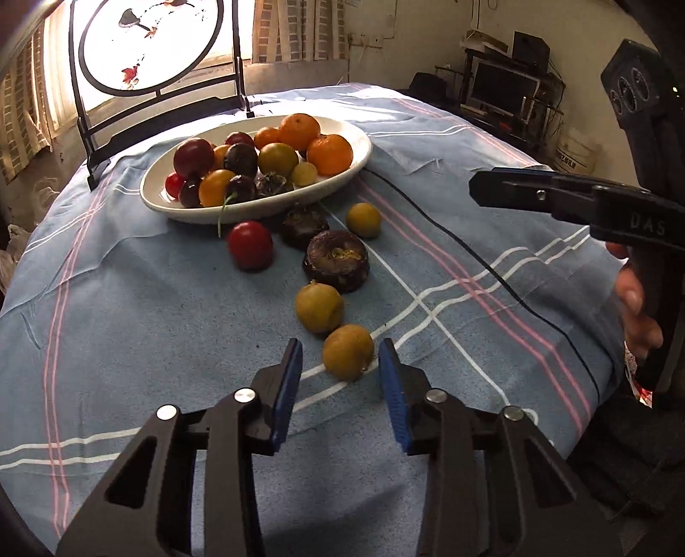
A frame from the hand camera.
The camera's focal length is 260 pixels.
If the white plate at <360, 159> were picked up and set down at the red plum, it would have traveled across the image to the left.
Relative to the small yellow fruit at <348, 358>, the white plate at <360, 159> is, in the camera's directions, 15 millimeters to the right, 147 millimeters up and 108 millimeters forward.
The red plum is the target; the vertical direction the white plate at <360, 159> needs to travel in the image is down.
